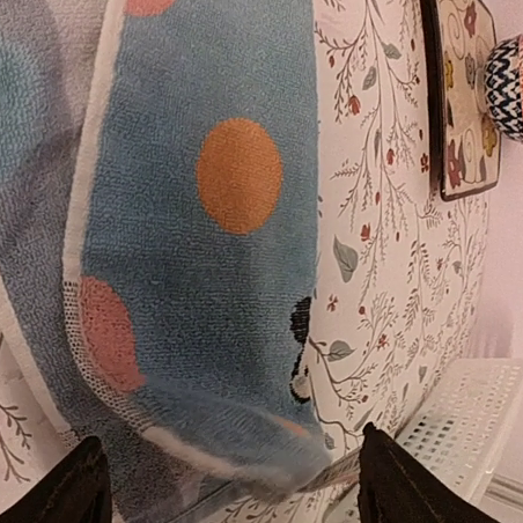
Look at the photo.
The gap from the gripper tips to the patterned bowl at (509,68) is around 375 mm.
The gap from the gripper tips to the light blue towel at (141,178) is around 90 mm.
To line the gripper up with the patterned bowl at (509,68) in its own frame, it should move 251 mm to the right and 125 mm up.
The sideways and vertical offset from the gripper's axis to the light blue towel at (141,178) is 30 mm to the left and 56 mm up.
